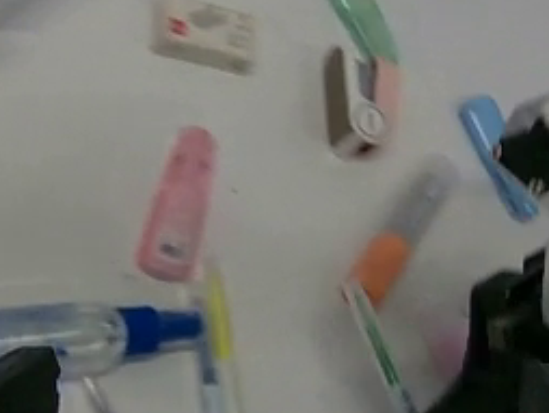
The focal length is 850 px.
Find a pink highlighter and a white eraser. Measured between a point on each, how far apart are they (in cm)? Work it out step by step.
Pink highlighter: pixel (169, 249), depth ≈ 40.8 cm
White eraser: pixel (197, 33), depth ≈ 45.1 cm
Difference in the image plane ≈ 11.7 cm
Depth difference = 45.1 - 40.8 = 4.3 cm
Distance = sqrt(difference in the image plane^2 + depth difference^2) = sqrt(11.7^2 + 4.3^2) = 12.5 cm
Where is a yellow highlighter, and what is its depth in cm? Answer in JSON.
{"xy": [217, 305], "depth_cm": 42.3}
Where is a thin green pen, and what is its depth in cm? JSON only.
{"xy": [355, 299], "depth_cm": 46.2}
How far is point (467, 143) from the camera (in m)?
0.544
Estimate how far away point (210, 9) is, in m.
0.459
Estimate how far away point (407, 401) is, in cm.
46.2
